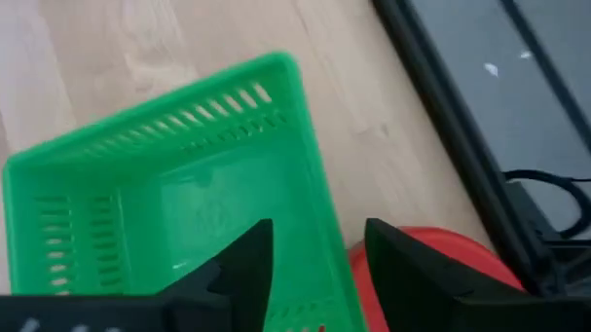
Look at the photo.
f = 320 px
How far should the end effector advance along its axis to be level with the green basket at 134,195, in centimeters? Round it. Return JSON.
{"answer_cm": 9}
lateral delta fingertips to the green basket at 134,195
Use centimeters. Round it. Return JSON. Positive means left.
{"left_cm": 11}
